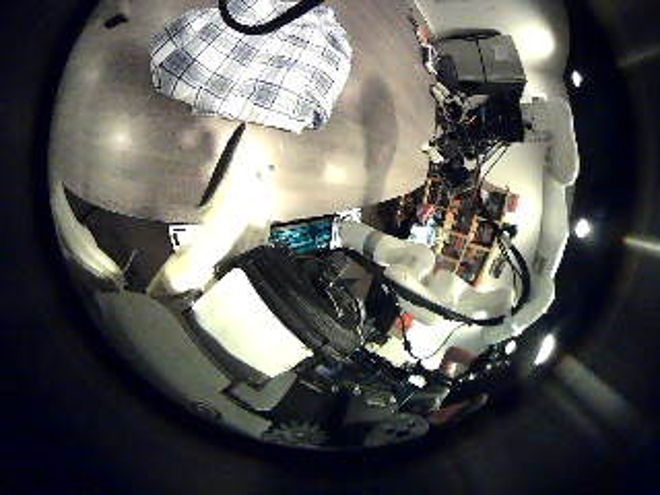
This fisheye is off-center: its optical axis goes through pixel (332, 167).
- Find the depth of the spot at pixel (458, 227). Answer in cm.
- Looks like 181.9 cm.
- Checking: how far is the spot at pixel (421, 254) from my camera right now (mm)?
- 331 mm or so.
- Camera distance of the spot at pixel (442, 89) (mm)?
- It's about 266 mm away.
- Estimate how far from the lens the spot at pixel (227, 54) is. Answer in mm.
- The depth is 148 mm.
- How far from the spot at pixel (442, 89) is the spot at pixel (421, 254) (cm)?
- That's roughly 39.4 cm.
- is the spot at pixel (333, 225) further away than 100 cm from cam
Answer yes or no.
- No
